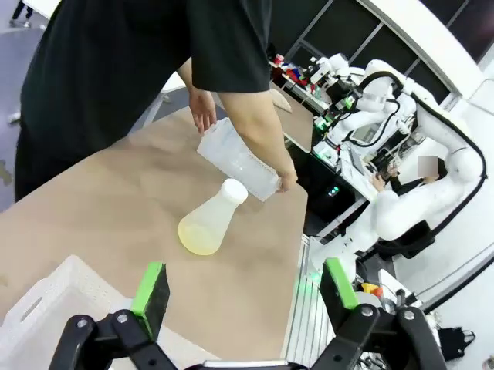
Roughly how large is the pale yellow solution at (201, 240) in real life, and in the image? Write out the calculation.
Real span ≈ 9.3 cm
Endpoints: (178, 232), (219, 247)
Apparent span = √((219 - 178)² + (247 - 232)²) = 44 px
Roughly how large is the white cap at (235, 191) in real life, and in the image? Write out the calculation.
Real span ≈ 5.1 cm
Endpoints: (223, 184), (246, 198)
Apparent span = √((246 - 223)² + (198 - 184)²) = 27 px
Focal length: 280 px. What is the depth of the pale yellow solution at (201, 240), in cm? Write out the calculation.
Depth = focal length · real span / apparent span = 280 · 9.3 / 44 = 59.2 cm
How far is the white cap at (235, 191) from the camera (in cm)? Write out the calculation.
Depth = focal length · real span / apparent span = 280 · 5.1 / 27 = 52.9 cm
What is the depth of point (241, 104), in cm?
51.4
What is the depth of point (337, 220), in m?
2.210
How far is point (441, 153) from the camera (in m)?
3.675
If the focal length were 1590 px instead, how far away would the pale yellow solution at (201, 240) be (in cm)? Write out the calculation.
Depth = focal length · real span / apparent span = 1590 · 9.3 / 44 = 336.1 cm
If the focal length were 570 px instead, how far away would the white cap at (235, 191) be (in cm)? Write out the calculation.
Depth = focal length · real span / apparent span = 570 · 5.1 / 27 = 107.7 cm
